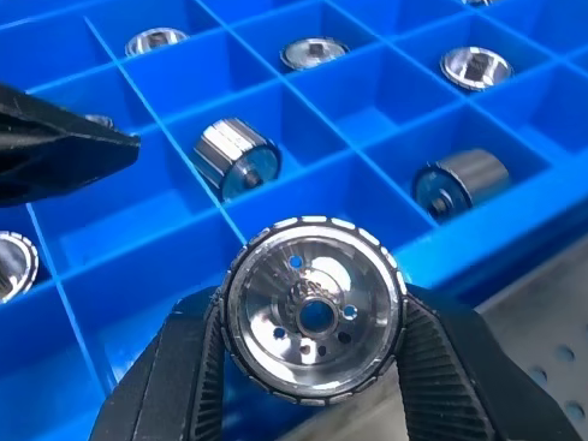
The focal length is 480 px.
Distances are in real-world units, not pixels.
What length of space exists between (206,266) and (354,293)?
8.4 cm

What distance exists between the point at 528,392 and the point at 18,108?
0.099 meters

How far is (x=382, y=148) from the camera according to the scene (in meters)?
0.184

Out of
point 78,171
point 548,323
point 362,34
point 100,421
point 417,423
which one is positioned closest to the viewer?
point 100,421

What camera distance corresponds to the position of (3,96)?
88mm

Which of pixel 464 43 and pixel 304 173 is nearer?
pixel 304 173

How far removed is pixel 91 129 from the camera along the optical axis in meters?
0.101

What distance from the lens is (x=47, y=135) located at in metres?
0.092

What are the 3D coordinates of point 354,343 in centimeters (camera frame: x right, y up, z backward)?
(1.1, -2.3, -9.1)

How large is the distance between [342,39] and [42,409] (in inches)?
8.20

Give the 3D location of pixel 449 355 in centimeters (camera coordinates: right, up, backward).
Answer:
(2.3, -2.0, -7.2)

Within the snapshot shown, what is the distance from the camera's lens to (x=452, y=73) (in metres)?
0.226

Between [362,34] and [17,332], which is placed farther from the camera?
[362,34]

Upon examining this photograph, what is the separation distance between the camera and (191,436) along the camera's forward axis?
0.058 meters

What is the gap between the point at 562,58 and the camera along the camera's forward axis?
21.1 cm

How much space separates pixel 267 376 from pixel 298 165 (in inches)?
5.29

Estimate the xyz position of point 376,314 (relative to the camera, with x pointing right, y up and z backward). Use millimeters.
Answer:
(16, -18, -92)

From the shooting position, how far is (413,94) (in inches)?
8.62

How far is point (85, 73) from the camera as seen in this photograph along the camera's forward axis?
198 millimetres

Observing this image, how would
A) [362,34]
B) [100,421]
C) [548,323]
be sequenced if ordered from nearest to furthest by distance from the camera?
[100,421], [548,323], [362,34]

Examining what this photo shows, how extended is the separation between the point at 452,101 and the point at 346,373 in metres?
0.147

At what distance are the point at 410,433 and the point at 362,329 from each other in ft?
0.066
